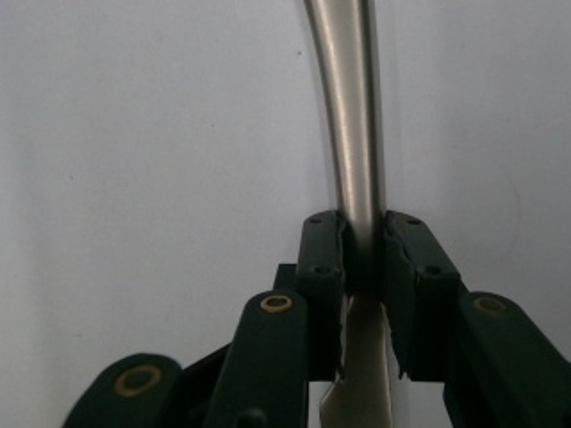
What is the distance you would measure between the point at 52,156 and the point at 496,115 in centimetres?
12.0

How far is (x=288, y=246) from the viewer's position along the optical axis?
0.333 ft

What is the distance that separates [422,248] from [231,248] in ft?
0.176

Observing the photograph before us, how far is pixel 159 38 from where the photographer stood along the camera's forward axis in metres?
0.103

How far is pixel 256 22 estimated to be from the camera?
10.1cm

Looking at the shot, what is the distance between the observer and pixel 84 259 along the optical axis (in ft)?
0.368

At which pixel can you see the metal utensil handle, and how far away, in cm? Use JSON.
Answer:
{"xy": [352, 106], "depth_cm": 8.4}

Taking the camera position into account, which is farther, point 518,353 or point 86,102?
point 86,102

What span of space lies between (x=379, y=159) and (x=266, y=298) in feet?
0.137

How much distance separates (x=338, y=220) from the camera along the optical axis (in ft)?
0.285

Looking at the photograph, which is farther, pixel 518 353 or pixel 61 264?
pixel 61 264

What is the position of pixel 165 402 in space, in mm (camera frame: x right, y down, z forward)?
(-15, 24, 51)

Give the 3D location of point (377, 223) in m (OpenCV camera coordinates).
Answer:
(0.021, 0.002, 0.086)

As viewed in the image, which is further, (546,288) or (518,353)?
(546,288)

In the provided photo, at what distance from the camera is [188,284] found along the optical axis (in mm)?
111

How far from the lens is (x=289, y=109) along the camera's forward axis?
100 mm

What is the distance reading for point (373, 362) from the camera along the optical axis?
90mm

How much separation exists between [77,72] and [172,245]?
5.1 centimetres
